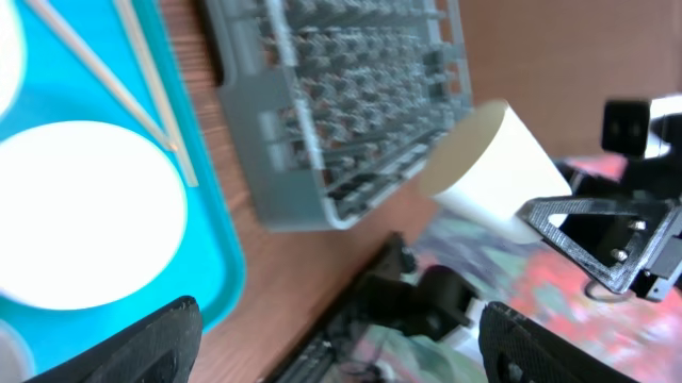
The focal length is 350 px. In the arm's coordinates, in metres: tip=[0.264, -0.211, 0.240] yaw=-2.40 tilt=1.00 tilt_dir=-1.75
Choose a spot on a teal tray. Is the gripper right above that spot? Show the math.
Teal tray: at (62, 95)
Where the gripper would land: (90, 255)
Gap right in the picture: about -0.013 m
Gap up in the picture: about 0.114 m
Picture right, in the arm's axes = (cos(yaw), sin(yaw)) = (cos(-2.40), sin(-2.40)) = (-0.737, -0.675)
Picture up, in the arm's axes = (-sin(yaw), cos(yaw)) = (0.675, -0.737)
Move = gap right * picture right + gap up * picture up = -0.013 * (-0.737, -0.675) + 0.114 * (0.675, -0.737) = (0.087, -0.075) m
Target = tip + move = (0.264, -0.211) + (0.087, -0.075) = (0.351, -0.286) m
Distance to move = sqrt(0.087^2 + (-0.075)^2) = 0.115 m
Lined up (within 0.02 m)? 0.115 >= 0.02, so no
